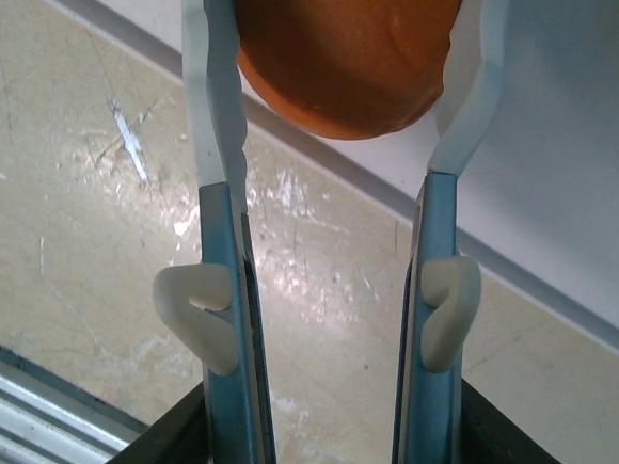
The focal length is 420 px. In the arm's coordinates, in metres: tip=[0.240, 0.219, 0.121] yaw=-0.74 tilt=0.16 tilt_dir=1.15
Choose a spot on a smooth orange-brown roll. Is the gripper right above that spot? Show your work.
Smooth orange-brown roll: pixel (352, 83)
Where the gripper would land: (344, 239)
Error right in the image ≈ 0.004 m
Error up in the image ≈ 0.068 m
Image right, in the arm's axes = (cos(yaw), sin(yaw)) = (cos(-0.74), sin(-0.74)) = (0.738, -0.674)
Image up, in the arm's axes = (-sin(yaw), cos(yaw)) = (0.674, 0.738)
Move = error right * image right + error up * image up = 0.004 * (0.738, -0.674) + 0.068 * (0.674, 0.738) = (0.049, 0.047) m
Goal = tip + move = (0.240, 0.219) + (0.049, 0.047) = (0.289, 0.266) m
Length of the move = sqrt(0.049^2 + 0.047^2) = 0.068 m
Lined up (within 0.02 m)? 0.068 >= 0.02, so no
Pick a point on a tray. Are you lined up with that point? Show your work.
Tray: pixel (582, 157)
Where the gripper would land: (344, 239)
Error right in the image ≈ 0.104 m
Error up in the image ≈ 0.039 m
Image right, in the arm's axes = (cos(yaw), sin(yaw)) = (cos(-0.74), sin(-0.74)) = (0.738, -0.674)
Image up, in the arm's axes = (-sin(yaw), cos(yaw)) = (0.674, 0.738)
Move = error right * image right + error up * image up = 0.104 * (0.738, -0.674) + 0.039 * (0.674, 0.738) = (0.103, -0.041) m
Goal = tip + move = (0.240, 0.219) + (0.103, -0.041) = (0.343, 0.178) m
Length of the move = sqrt(0.103^2 + (-0.041)^2) = 0.111 m
Lined up (within 0.02 m)? 0.111 >= 0.02, so no
